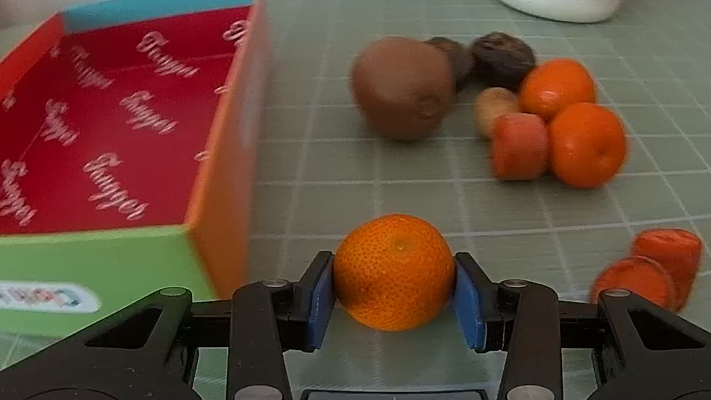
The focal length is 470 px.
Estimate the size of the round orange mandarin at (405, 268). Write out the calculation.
Real size ≈ 3.6 cm
Edges: (338, 299), (450, 248)
Apparent size = √((450 - 338)² + (299 - 248)²) = 123 px
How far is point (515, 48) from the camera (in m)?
0.273
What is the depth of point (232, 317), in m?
0.084
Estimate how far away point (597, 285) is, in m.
0.141
